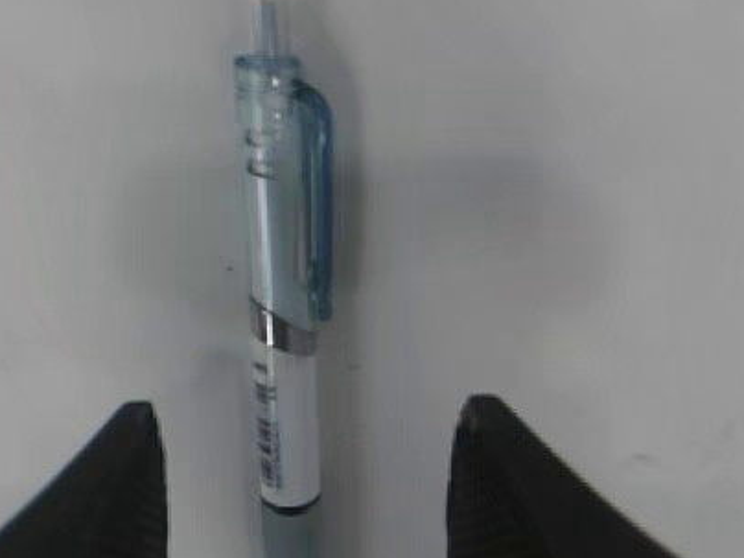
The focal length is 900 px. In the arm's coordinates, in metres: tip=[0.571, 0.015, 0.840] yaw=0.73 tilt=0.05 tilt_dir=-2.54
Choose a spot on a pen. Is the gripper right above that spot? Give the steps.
Pen: at (284, 118)
Going straight down, the gripper lands at: (308, 289)
Offset right in the picture ≈ -0.004 m
Offset up in the picture ≈ 0.030 m
Picture right, in the arm's axes = (cos(yaw), sin(yaw)) = (cos(0.73), sin(0.73)) = (0.745, 0.667)
Picture up, in the arm's axes = (-sin(yaw), cos(yaw)) = (-0.667, 0.745)
Move = offset right × picture right + offset up × picture up = -0.004 × (0.745, 0.667) + 0.030 × (-0.667, 0.745) = (-0.023, 0.020) m
New position = tip + move = (0.571, 0.015) + (-0.023, 0.020) = (0.548, 0.035) m
Length of the move = √((-0.023)² + 0.020²) = 0.030 m
Lined up (within 0.02 m)? 0.030 ≥ 0.02, so no
